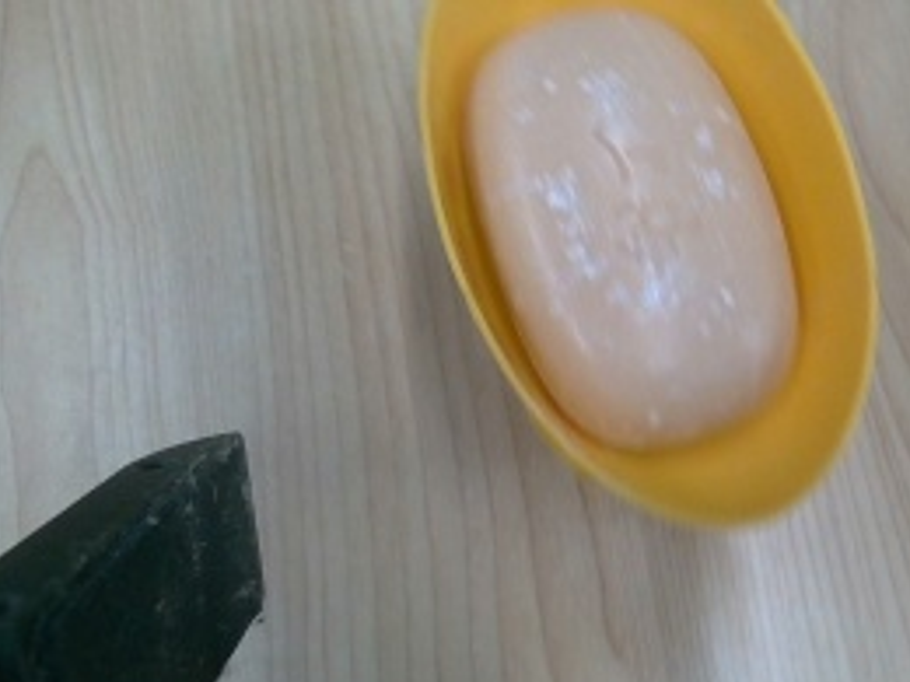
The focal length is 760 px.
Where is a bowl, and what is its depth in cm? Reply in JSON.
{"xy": [729, 480], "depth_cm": 14.4}
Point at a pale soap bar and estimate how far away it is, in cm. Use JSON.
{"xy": [624, 204], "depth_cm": 14.2}
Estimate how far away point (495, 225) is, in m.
0.144
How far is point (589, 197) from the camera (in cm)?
14.1
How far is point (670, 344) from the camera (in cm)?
14.0
